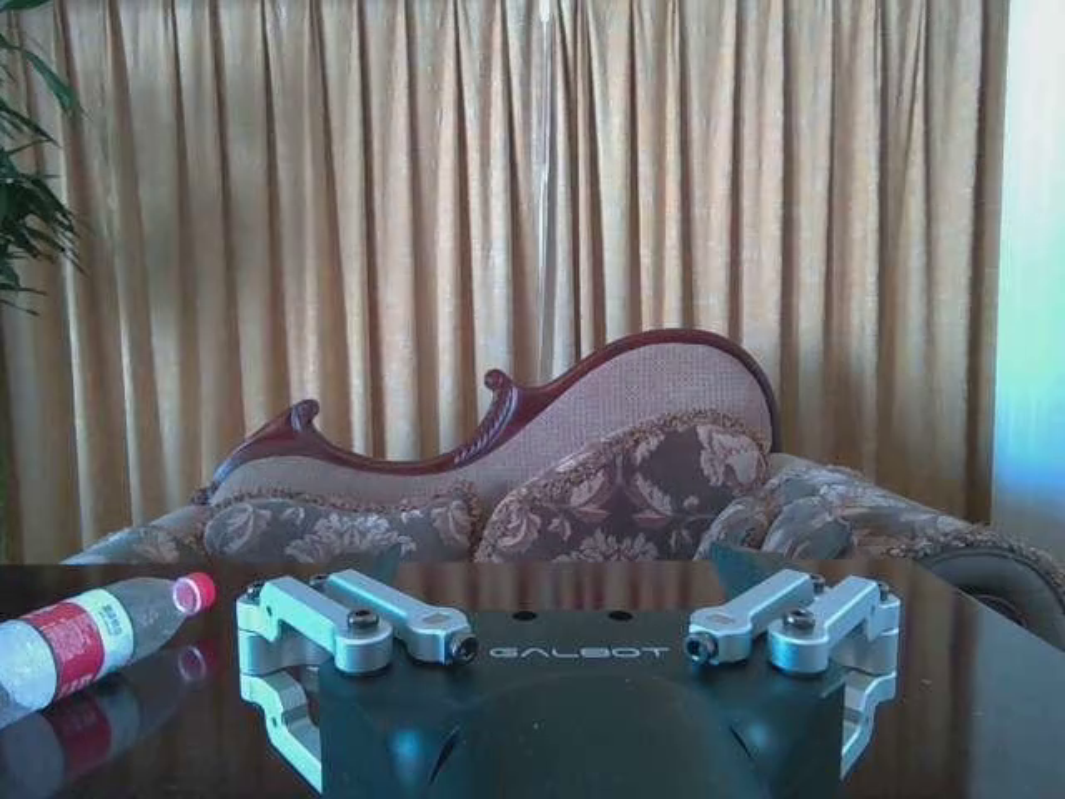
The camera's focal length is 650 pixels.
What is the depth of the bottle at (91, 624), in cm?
47.3
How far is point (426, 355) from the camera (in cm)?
242.0
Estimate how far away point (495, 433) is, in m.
1.907
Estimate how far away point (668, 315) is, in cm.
242.3
